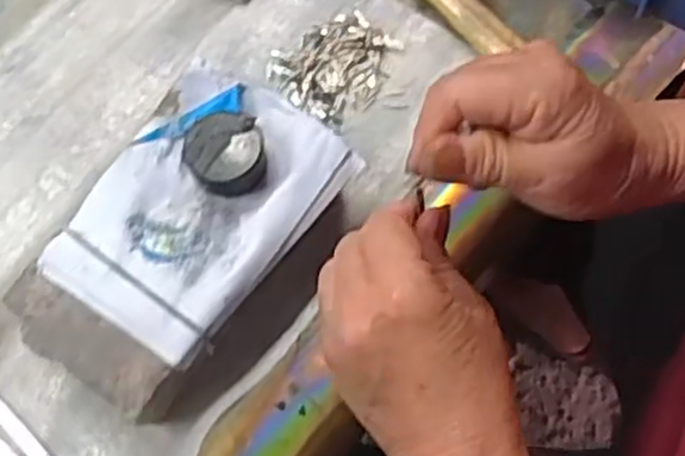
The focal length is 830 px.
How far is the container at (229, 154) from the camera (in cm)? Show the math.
Edge pixels: (225, 108), (225, 200)
Physical span ~ 4.5 cm
Span in the image = 200 - 108 = 92 px
Distance = focal length * physical span / span in the image = 830 * 4.5 / 92 = 40.6 cm
